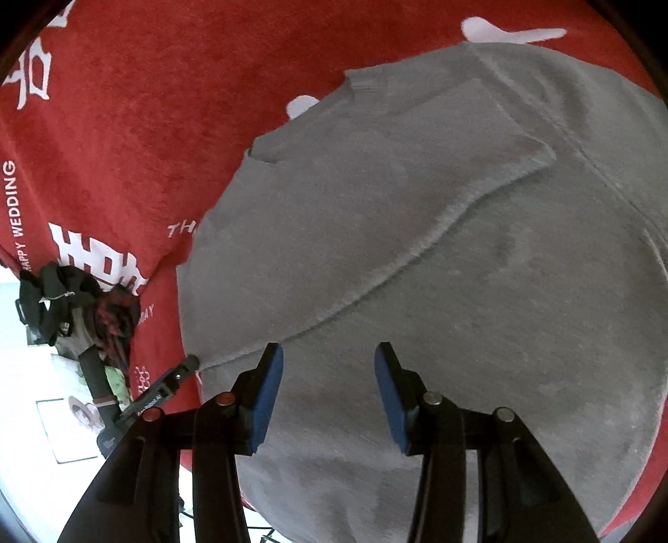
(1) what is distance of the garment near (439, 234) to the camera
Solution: approx. 129 millimetres
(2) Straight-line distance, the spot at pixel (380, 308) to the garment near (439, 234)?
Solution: approx. 53 millimetres
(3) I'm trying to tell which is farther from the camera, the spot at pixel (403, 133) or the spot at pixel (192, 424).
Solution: the spot at pixel (403, 133)
